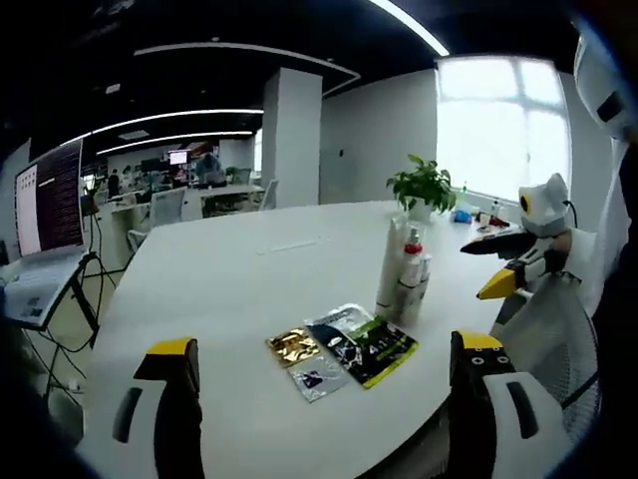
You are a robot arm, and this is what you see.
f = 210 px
**Tell me the distance between the camera and point (x=491, y=269).**
52 cm.

**Tell me the distance between the camera and point (x=275, y=383).**
22 cm.

**Tell me the distance between the camera and point (x=188, y=355).**
7 cm.

**Tell me the distance between the camera and point (x=370, y=315).**
35 cm.

**Tell me the distance between the camera and point (x=272, y=118).**
279 cm.

**Tell me the distance between the camera and point (x=257, y=308).**
37 cm.

**In this image, is point (x=266, y=178) over 200 cm away from the camera? True or false?**
True.

**Checking: how far is point (x=370, y=315) from point (x=275, y=383)?**
20 cm.

